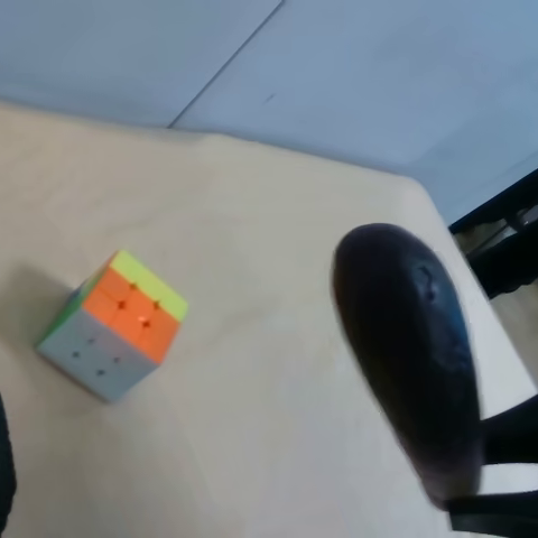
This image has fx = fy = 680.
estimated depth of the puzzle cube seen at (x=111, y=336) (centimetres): 37
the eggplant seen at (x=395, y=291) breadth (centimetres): 4
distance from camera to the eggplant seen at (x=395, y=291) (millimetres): 225
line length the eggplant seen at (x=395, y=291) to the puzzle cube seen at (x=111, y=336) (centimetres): 20
